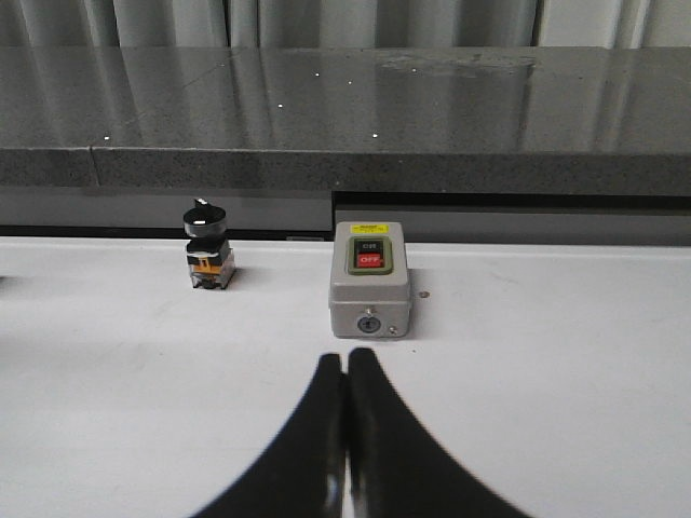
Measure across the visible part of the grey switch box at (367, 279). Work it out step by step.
True span ≈ 5.5 cm
Endpoints: (330, 279), (408, 279)
Apparent span = 408 - 330 = 78 px
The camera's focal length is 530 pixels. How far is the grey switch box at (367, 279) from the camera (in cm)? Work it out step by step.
Distance from the camera = focal length · true span / apparent span = 530 · 5.5 / 78 = 37.4 cm
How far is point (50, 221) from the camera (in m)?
0.550
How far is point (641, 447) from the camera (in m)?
0.306
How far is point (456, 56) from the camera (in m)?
0.910
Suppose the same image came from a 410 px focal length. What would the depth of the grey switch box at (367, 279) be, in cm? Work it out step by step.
Distance from the camera = focal length · true span / apparent span = 410 · 5.5 / 78 = 28.9 cm
